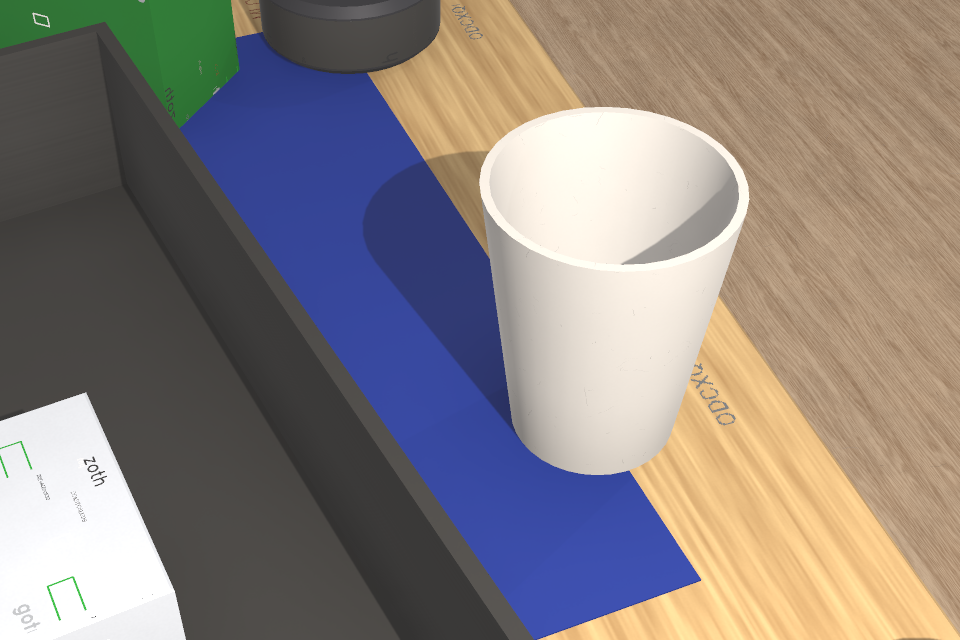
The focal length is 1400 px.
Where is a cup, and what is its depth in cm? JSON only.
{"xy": [599, 320], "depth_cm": 40.7}
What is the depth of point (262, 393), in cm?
48.1
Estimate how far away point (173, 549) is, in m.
0.440
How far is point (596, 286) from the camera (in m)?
0.396
